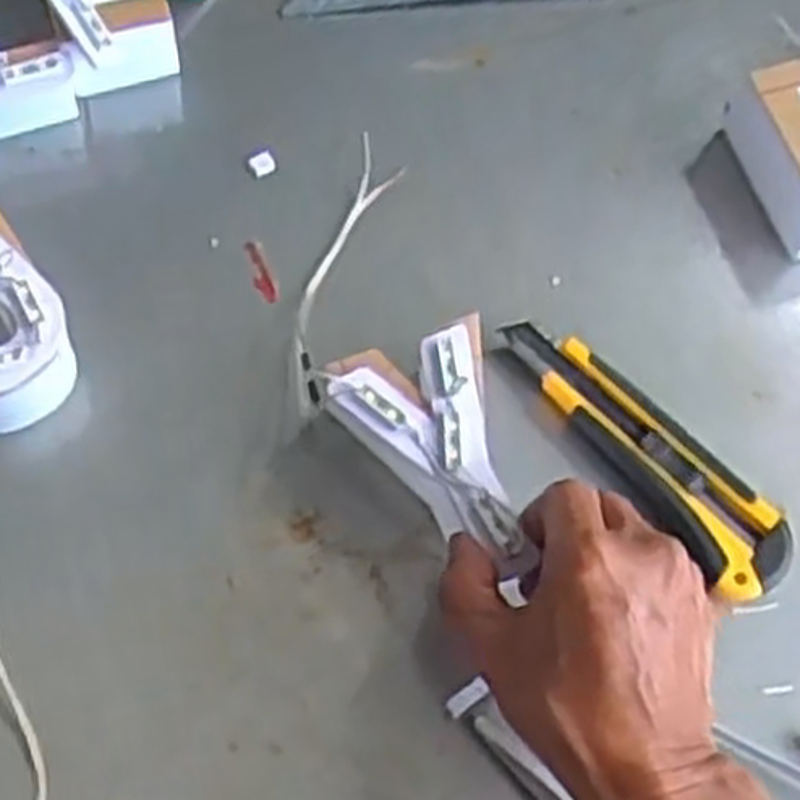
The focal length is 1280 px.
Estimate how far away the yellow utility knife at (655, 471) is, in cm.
57.4
